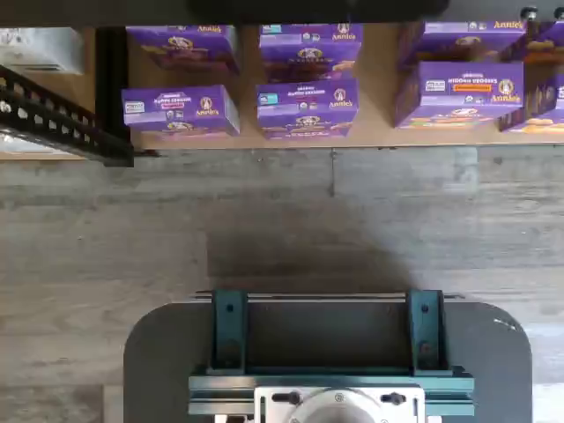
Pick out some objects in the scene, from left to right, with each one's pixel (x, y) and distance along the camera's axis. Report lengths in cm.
1. white box: [9, 144], 85.0 cm
2. black metal shelf frame: [30, 112], 62.2 cm
3. white box: [42, 49], 77.7 cm
4. purple snack box: [189, 48], 78.8 cm
5. purple snack box: [204, 110], 72.4 cm
6. purple snack box: [289, 53], 75.4 cm
7. purple snack box: [329, 107], 72.0 cm
8. purple snack box: [418, 40], 77.1 cm
9. purple snack box: [456, 94], 71.5 cm
10. purple snack box: [543, 110], 76.7 cm
11. purple snack box: [543, 42], 78.7 cm

